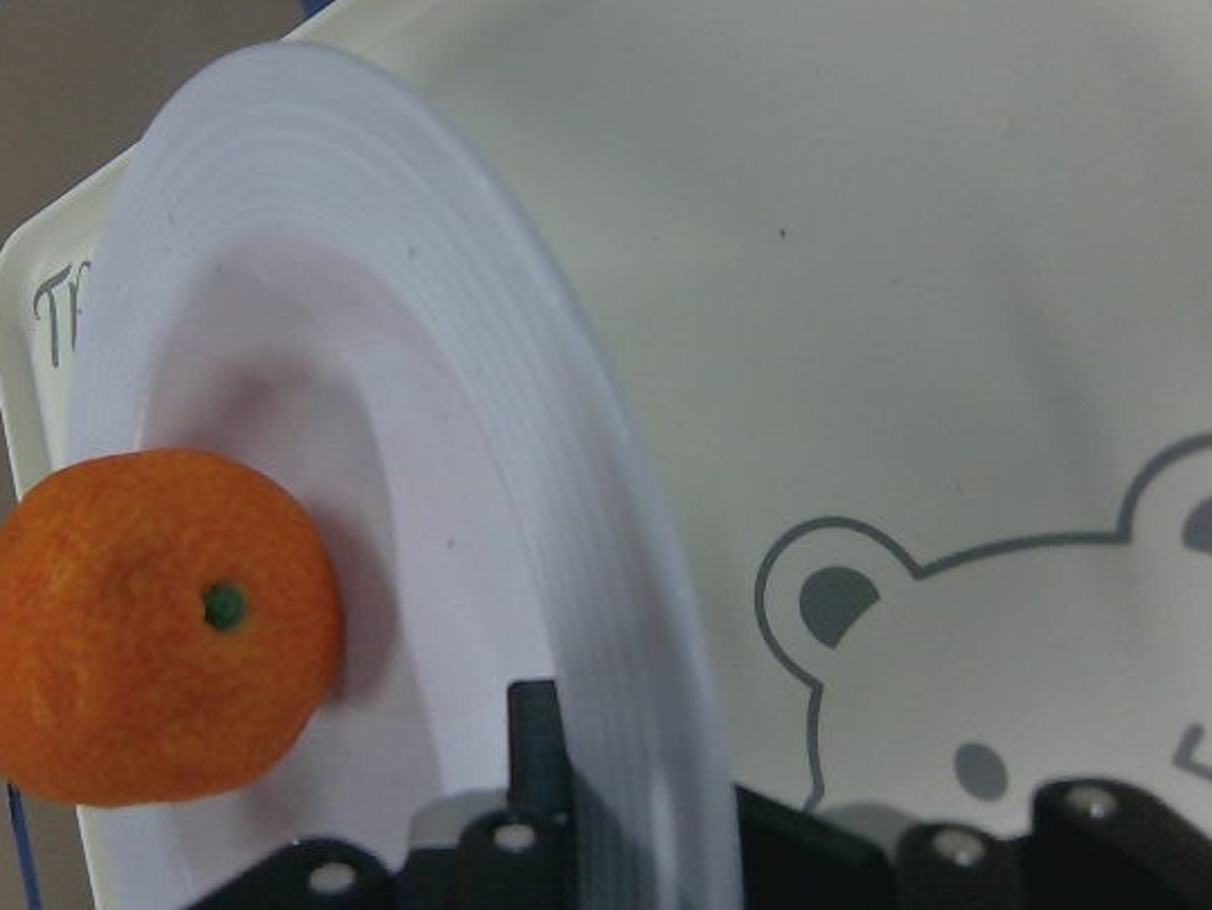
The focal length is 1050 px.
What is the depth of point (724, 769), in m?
0.116
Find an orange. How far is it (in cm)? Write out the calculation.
Location: (154, 634)
Endpoints: (123, 456), (172, 798)
Size in the image = √((172 - 123)² + (798 - 456)²) = 345 px
True size ≈ 6.8 cm
Depth = focal length × true size / size in the image = 1050 × 6.8 / 345 = 20.7 cm
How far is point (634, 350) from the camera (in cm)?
23.4
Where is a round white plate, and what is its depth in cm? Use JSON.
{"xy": [327, 307], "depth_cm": 19.5}
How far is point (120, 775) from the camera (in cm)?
20.1
